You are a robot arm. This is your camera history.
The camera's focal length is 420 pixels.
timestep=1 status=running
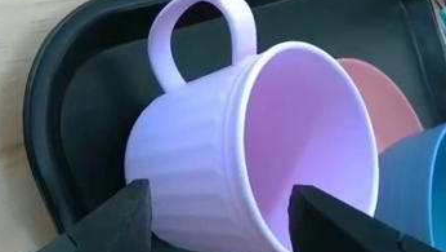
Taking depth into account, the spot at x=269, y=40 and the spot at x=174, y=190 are 174 millimetres apart.
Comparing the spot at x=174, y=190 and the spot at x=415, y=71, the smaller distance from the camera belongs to the spot at x=174, y=190.
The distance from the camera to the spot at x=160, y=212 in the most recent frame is 170 millimetres.
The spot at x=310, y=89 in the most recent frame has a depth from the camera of 192 millimetres.
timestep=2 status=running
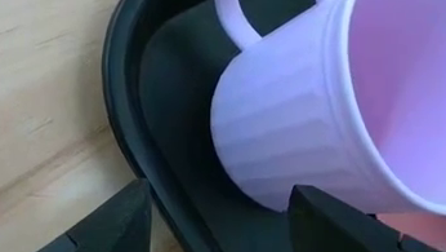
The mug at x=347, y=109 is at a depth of 123 millimetres.
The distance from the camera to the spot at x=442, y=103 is 181 millimetres.
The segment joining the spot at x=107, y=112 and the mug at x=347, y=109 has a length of 90 millimetres.
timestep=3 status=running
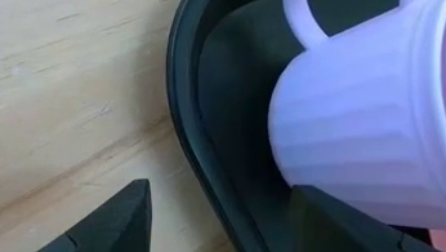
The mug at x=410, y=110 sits 124 millimetres from the camera.
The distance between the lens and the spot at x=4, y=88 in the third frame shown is 143 millimetres.
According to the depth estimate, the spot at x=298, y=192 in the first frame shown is 101 millimetres from the camera.
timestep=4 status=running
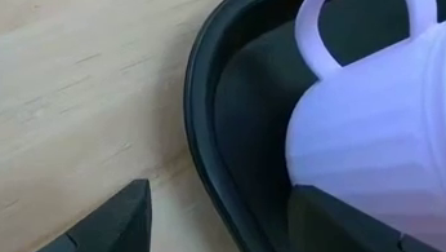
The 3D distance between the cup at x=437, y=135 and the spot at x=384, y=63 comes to 37 millimetres.
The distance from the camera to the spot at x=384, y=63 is 151 millimetres.
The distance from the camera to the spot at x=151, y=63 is 180 millimetres.
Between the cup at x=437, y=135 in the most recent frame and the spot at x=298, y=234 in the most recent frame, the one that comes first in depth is the spot at x=298, y=234 in the most recent frame.
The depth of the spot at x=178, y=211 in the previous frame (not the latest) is 173 millimetres.
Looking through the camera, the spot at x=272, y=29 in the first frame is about 304 millimetres away.
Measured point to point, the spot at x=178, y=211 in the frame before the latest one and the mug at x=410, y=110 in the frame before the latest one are 96 millimetres apart.
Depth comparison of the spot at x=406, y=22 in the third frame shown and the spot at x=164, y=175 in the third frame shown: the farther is the spot at x=164, y=175 in the third frame shown.
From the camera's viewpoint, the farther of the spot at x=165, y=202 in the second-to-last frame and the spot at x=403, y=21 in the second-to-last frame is the spot at x=165, y=202 in the second-to-last frame.
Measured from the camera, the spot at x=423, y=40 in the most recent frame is 141 millimetres away.
